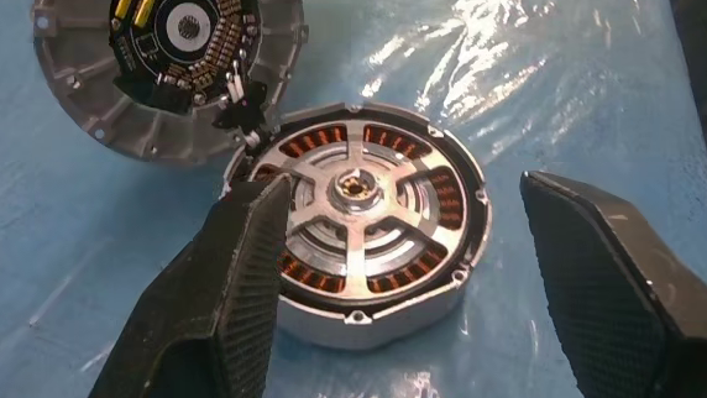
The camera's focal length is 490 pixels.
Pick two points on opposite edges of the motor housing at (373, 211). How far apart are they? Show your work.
Physical span ≈ 9.1 cm
Edges: (353, 107), (398, 337)
Span in pixels = √((398 − 353)² + (337 − 107)²) = 234 px
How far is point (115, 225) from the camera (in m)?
0.20
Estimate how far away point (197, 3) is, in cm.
17.4
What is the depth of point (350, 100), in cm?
26.2
